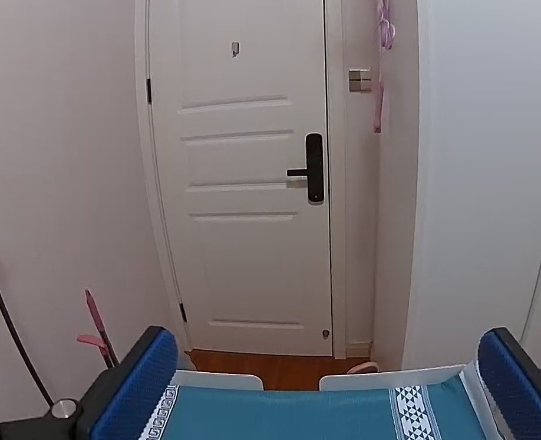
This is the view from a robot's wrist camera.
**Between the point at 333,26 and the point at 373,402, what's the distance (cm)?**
134.8

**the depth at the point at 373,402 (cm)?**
54.1

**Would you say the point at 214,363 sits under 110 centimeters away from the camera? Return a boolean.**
false

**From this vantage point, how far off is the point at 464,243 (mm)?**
678

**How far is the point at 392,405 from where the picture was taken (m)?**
0.525

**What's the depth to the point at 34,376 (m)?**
0.672

